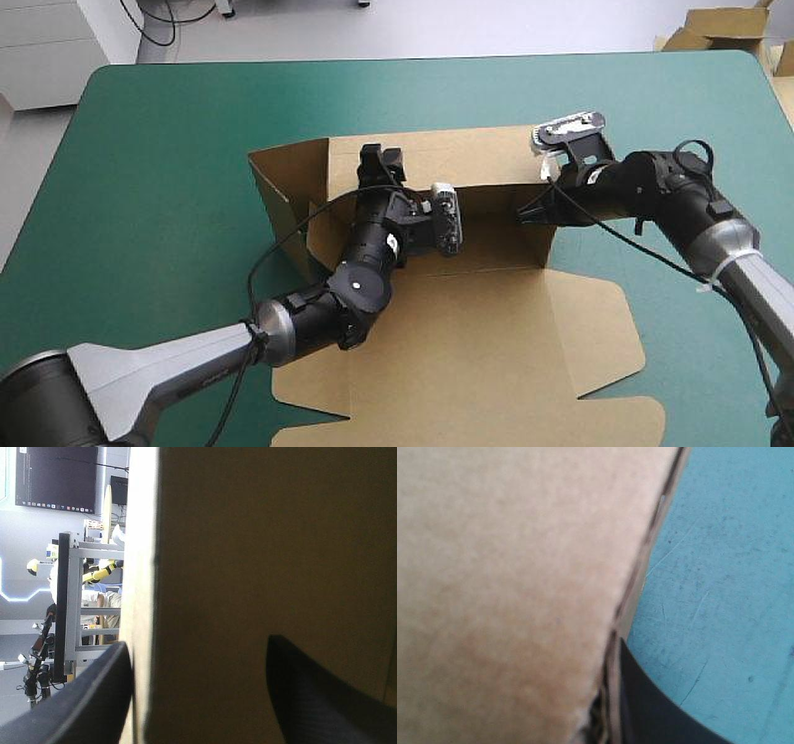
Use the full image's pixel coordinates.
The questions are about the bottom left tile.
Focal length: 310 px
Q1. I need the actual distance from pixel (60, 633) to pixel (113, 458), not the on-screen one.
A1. That's roughly 416.9 cm.

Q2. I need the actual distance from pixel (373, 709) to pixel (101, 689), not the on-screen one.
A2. That's roughly 6.8 cm.

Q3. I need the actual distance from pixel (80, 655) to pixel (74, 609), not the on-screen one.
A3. That's roughly 23.4 cm.

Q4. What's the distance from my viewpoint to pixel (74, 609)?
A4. Depth: 146.6 cm.

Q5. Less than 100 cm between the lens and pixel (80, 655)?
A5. nope

